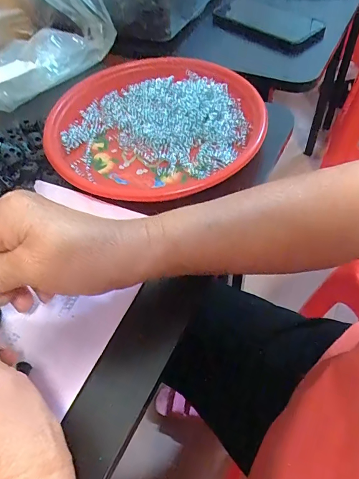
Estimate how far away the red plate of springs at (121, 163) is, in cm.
41.2
